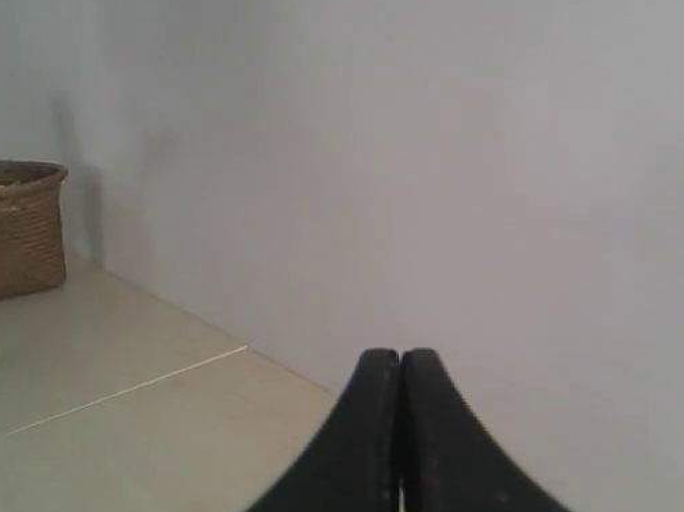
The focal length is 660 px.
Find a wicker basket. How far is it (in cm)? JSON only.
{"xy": [14, 226], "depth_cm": 104.2}
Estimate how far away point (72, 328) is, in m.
0.993
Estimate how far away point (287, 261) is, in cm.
82.9
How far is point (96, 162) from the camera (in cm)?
107.9
